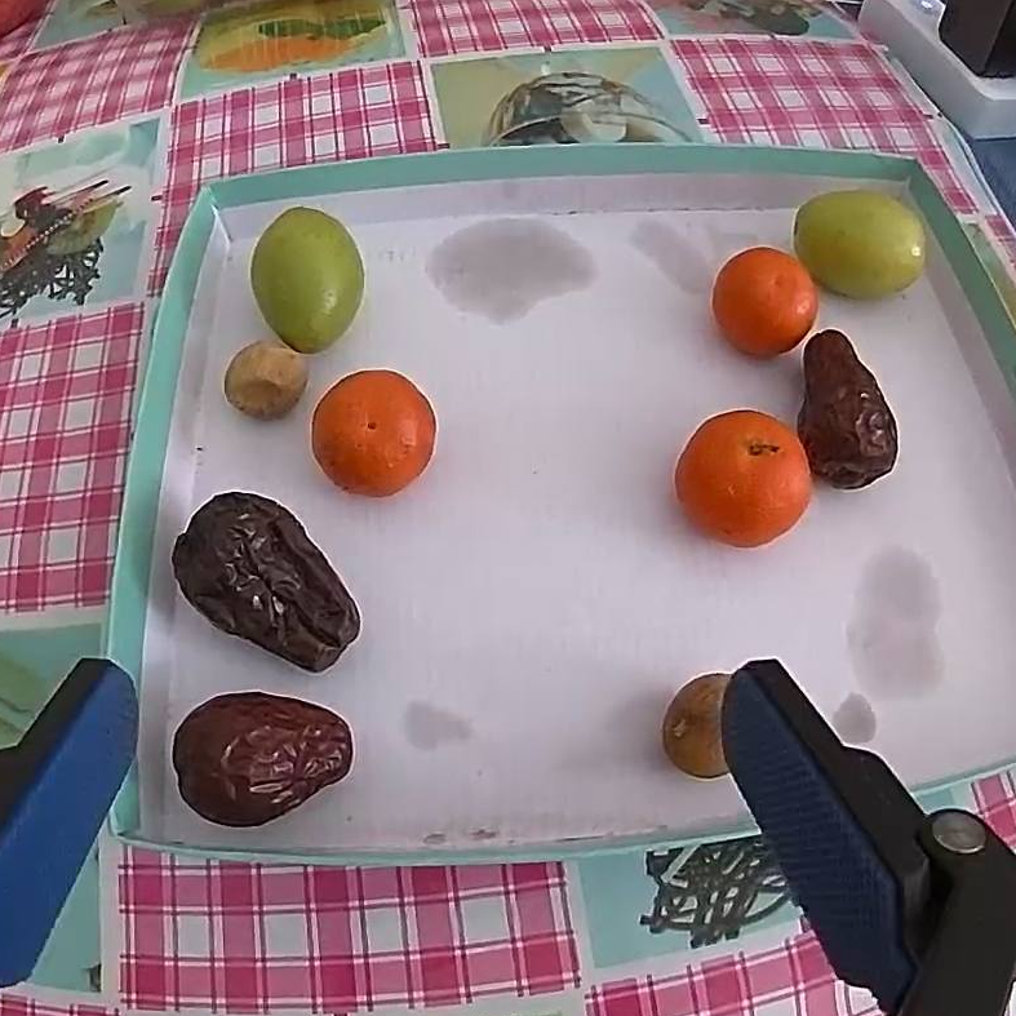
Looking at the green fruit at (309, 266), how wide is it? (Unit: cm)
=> 4.0 centimetres
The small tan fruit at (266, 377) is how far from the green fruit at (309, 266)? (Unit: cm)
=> 3.9 centimetres
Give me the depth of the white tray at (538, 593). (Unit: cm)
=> 22.2 centimetres
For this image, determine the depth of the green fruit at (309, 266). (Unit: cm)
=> 24.8 centimetres
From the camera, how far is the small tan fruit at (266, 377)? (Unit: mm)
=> 243 millimetres
